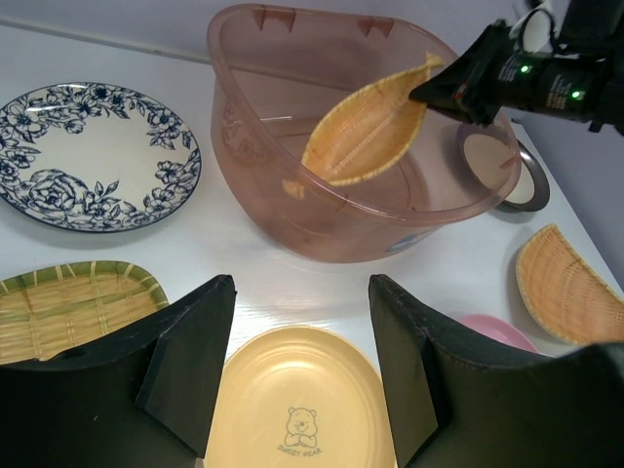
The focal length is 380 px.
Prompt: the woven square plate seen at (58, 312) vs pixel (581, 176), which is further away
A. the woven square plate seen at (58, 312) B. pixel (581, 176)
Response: B

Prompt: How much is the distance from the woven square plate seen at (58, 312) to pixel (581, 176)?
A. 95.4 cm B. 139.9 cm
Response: A

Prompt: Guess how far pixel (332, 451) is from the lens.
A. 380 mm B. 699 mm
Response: A

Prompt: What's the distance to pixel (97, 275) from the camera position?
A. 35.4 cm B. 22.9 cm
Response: A

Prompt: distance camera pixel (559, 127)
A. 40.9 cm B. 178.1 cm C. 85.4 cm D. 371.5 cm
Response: C

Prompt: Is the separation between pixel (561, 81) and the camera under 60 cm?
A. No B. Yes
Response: B

